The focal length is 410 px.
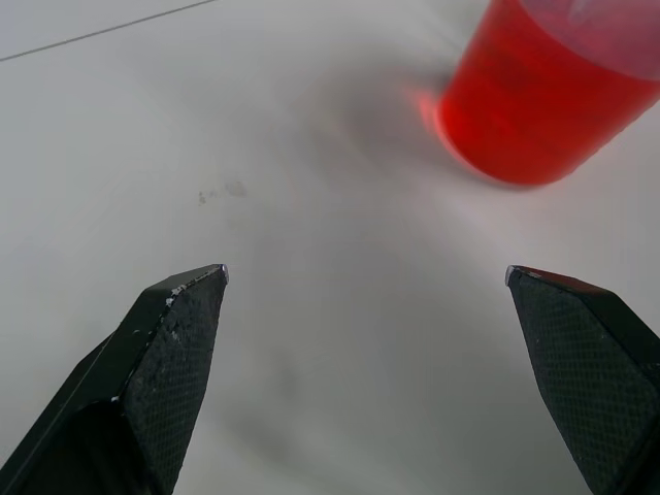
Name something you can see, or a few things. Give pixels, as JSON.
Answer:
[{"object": "larger beaker", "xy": [541, 94]}]

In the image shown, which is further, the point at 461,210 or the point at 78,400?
the point at 461,210

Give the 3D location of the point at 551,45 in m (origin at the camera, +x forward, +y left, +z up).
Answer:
(0.151, -0.083, 0.077)

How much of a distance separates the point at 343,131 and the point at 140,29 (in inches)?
4.88

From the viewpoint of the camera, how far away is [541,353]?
8.7 cm

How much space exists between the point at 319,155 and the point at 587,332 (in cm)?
15.1

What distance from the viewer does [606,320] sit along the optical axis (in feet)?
0.224

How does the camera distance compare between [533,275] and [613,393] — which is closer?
[613,393]

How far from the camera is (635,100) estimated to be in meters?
0.158

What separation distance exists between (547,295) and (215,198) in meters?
0.137

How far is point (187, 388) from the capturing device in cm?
7.5

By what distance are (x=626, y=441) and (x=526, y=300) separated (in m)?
0.038

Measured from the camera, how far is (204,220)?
0.171 m

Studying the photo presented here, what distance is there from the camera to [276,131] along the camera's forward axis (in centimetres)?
20.0

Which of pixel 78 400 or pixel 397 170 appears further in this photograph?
pixel 397 170

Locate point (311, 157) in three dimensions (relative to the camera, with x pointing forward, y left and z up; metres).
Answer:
(0.198, 0.009, 0.045)

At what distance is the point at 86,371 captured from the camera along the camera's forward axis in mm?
61

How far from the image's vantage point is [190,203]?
0.174 meters
